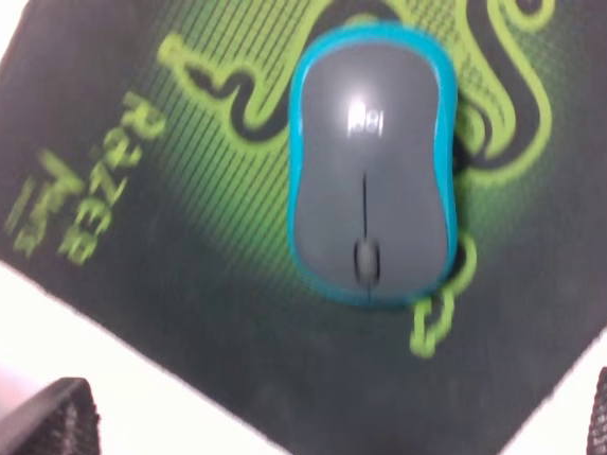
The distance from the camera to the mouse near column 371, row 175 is 0.21m.
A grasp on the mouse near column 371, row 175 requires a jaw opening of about 0.05m.
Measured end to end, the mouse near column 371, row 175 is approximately 0.09m.
